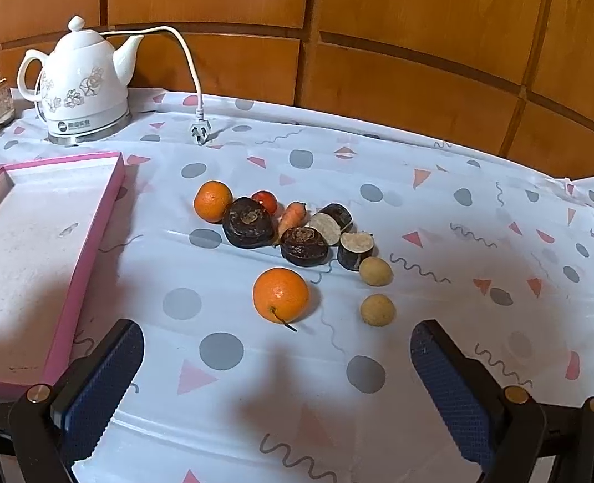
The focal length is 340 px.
Ranking point (472, 323) and point (301, 71) by distance from the camera, which comes out farther? Answer: Point (301, 71)
What depth would a depth sensor at the camera report for point (441, 250) (meters)? Roughly is fine. Answer: 0.35m
In this picture, how far from the camera is point (117, 307) (meters)? Roughly is fine. Answer: 0.23m
Of point (156, 28) and point (81, 305), which has the smaller depth? Answer: Point (81, 305)
Point (90, 3) — depth (meters)? Roughly is fine. Answer: 0.43m
